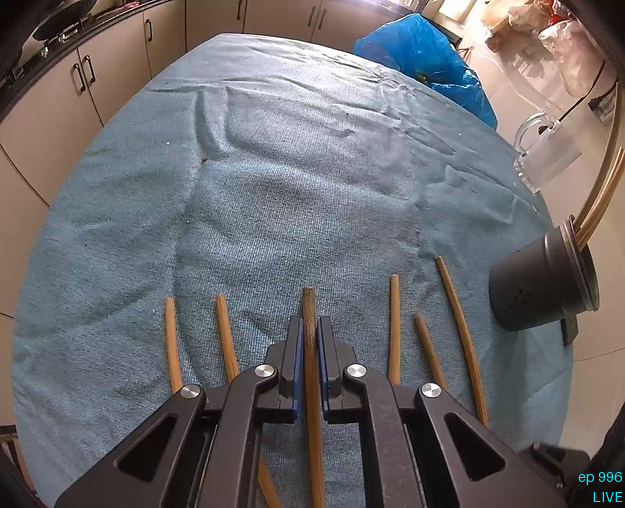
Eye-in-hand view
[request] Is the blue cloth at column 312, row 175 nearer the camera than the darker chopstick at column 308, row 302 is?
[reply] Nope
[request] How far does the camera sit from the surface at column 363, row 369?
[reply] 0.079 m
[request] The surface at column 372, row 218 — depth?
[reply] 0.166 m
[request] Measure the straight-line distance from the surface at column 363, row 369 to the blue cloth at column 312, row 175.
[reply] 0.137 m
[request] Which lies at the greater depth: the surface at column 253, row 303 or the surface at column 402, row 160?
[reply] The surface at column 402, row 160
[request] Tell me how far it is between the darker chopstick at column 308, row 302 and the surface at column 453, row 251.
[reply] 0.133 m
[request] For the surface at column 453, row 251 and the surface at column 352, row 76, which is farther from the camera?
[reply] The surface at column 352, row 76
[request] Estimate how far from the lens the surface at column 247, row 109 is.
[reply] 0.182 m
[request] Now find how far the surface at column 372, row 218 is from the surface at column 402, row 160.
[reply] 0.086 m
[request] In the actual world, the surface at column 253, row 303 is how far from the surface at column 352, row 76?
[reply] 0.317 m
